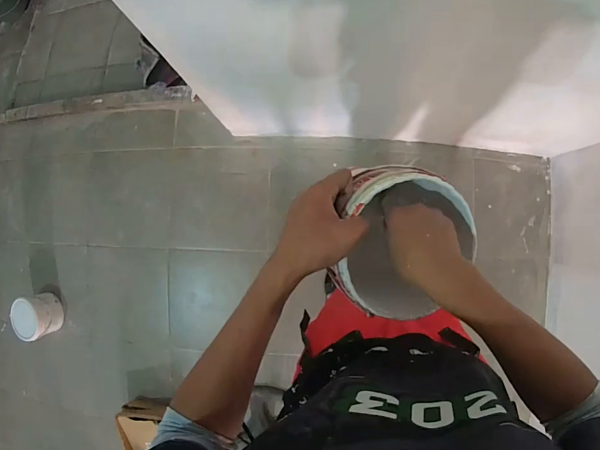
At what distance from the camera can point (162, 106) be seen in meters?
1.423

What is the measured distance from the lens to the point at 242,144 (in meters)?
1.458

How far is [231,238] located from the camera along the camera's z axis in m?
1.446

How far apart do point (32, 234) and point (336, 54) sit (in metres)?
1.514

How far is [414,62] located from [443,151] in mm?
726

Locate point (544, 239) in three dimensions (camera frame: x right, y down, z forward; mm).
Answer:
(998, 49, 1382)

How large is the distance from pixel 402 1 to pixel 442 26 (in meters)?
0.097

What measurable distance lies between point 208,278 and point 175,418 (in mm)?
1097

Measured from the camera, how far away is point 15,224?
58.11 inches

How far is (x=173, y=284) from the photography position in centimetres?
144.6

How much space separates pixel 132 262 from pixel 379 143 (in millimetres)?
1063

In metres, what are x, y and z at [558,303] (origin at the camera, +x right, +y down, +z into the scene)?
(0.989, 0.296, 1.250)

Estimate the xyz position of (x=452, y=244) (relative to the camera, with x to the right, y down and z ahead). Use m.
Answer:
(0.162, 0.019, 0.397)

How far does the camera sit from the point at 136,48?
1.441 meters

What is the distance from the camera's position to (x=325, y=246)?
397mm

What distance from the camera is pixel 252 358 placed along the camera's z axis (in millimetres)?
399

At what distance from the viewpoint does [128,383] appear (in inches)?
55.02
